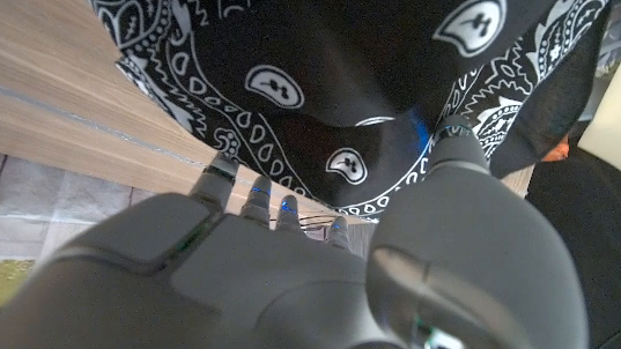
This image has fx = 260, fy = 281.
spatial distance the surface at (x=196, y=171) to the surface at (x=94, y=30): 0.301 m.
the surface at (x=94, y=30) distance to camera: 0.200 m.
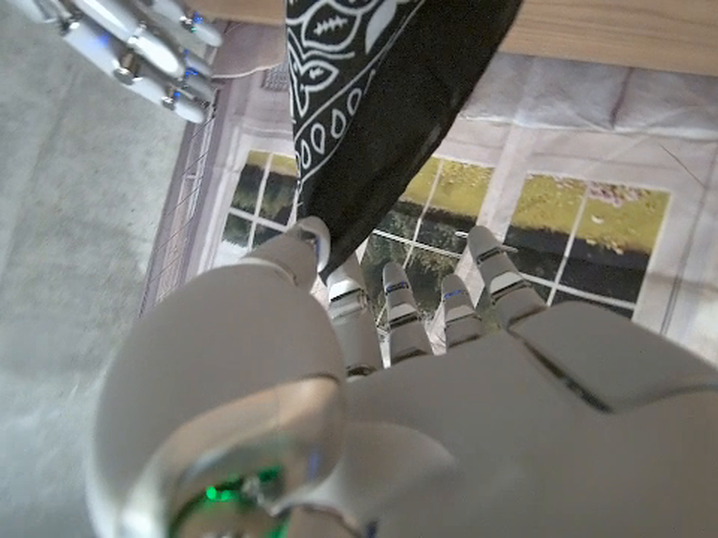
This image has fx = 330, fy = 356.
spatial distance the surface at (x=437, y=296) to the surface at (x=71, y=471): 1.107 m.
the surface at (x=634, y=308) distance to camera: 0.332 m.
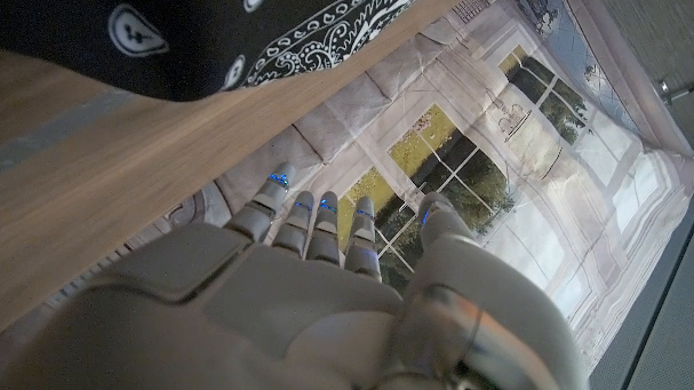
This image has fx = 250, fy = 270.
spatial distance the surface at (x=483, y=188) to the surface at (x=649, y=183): 0.494 m.
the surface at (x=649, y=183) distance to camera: 0.606 m.
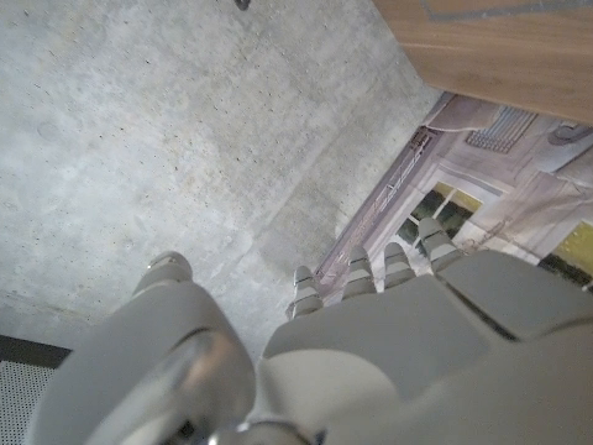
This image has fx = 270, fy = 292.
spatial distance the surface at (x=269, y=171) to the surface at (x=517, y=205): 0.703 m.
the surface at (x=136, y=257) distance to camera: 0.991 m.
